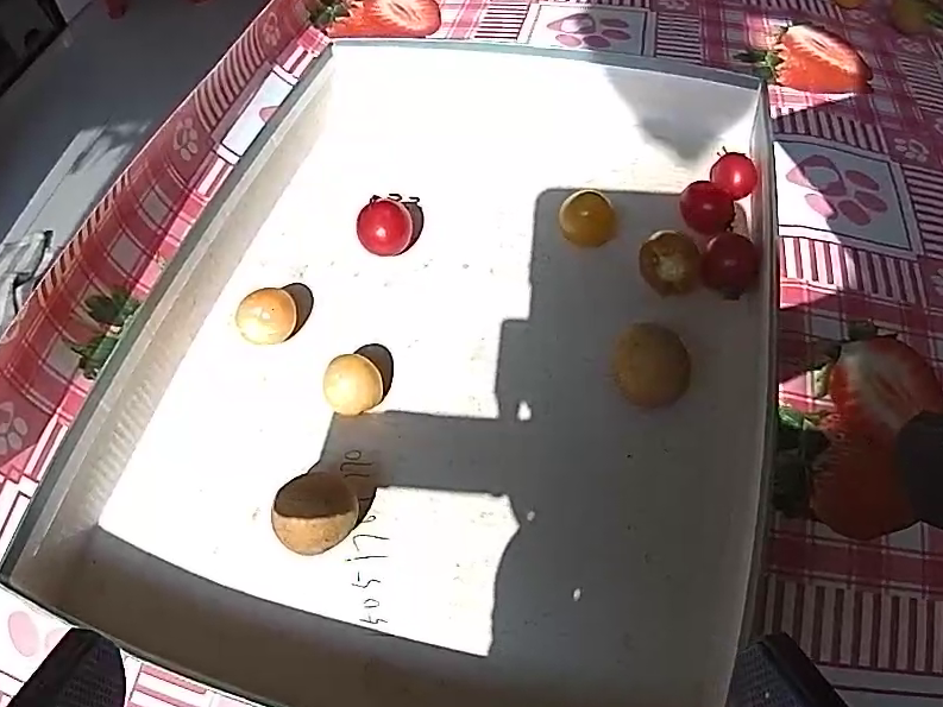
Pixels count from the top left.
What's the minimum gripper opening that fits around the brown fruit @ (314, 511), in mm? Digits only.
26
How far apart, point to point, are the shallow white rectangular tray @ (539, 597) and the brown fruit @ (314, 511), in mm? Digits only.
68
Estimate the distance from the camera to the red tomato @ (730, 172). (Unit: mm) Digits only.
266
